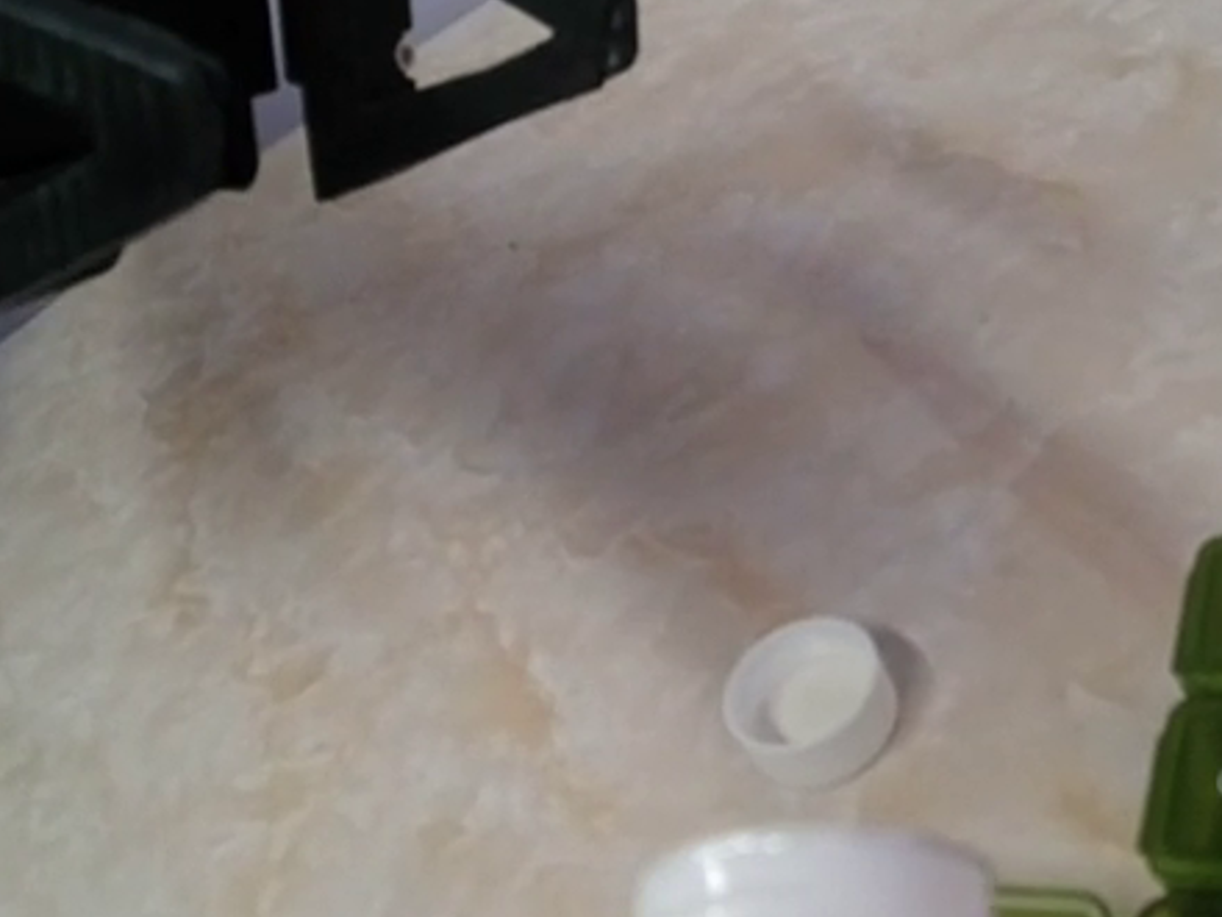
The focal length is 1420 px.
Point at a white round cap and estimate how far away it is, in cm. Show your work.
Pixel: (806, 696)
Endpoints: (738, 741), (884, 668)
Apparent size = sqrt((884 - 738)**2 + (741 - 668)**2) = 163 px
Real size ~ 2.8 cm
Distance = focal length * real size / apparent size = 1420 * 2.8 / 163 = 24.4 cm
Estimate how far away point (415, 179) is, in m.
0.519
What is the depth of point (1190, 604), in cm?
20.6
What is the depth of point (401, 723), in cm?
29.8
